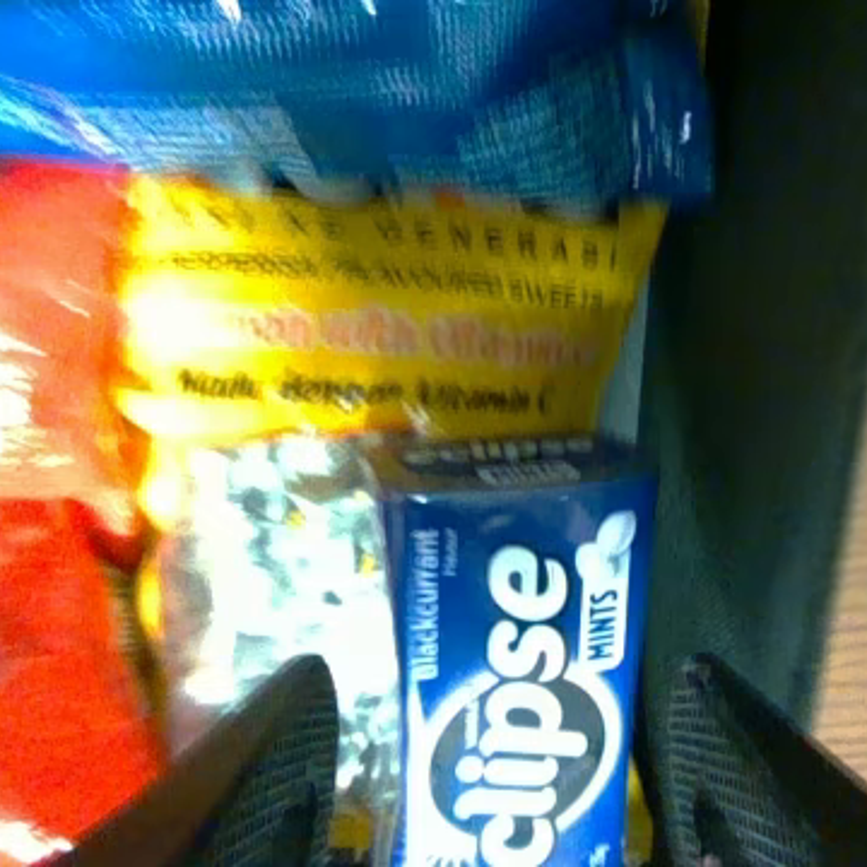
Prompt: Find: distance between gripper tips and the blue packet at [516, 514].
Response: Around 2.5 centimetres to the blue packet at [516, 514].

